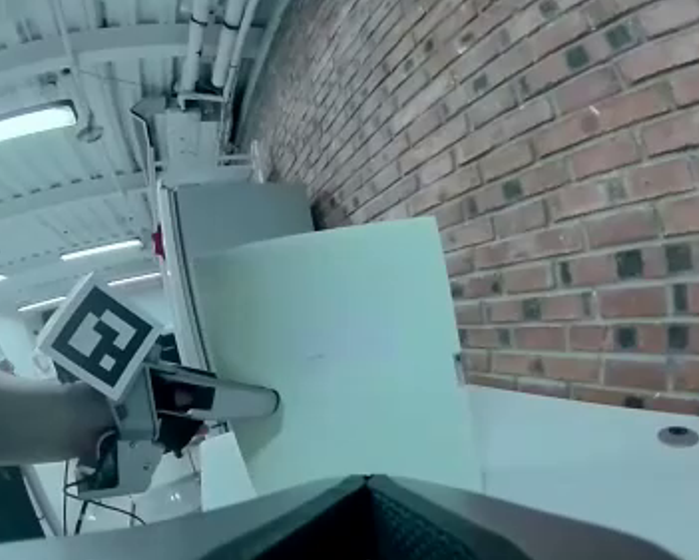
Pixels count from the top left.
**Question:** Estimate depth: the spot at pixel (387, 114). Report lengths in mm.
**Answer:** Roughly 831 mm from the viewpoint.

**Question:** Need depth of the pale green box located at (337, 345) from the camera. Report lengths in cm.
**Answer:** About 27.5 cm.

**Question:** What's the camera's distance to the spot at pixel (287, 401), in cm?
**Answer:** 26.2 cm.

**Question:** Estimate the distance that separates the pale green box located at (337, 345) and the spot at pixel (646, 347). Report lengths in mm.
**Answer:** I'd say 486 mm.

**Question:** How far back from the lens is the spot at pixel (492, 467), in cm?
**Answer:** Around 33.2 cm.

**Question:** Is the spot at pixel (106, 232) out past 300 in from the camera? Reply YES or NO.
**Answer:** NO

